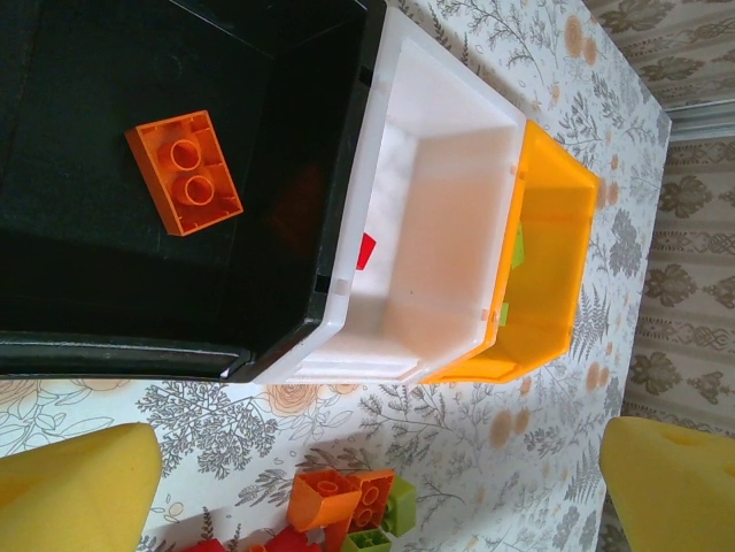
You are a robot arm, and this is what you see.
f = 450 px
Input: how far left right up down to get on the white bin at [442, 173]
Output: Right: 45 mm; up: 4 mm
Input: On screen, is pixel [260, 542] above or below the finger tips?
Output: Below
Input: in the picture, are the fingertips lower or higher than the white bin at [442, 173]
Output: Lower
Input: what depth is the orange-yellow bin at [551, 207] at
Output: 361 mm
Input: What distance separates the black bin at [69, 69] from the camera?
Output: 181 mm
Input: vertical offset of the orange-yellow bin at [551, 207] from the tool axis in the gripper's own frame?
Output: Down: 36 mm
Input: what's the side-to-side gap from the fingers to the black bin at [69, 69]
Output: Left: 126 mm
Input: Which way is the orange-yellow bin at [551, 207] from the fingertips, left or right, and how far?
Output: Right: 143 mm
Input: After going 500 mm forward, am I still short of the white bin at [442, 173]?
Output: Nope
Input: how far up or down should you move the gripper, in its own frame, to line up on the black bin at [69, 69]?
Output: Up: 69 mm
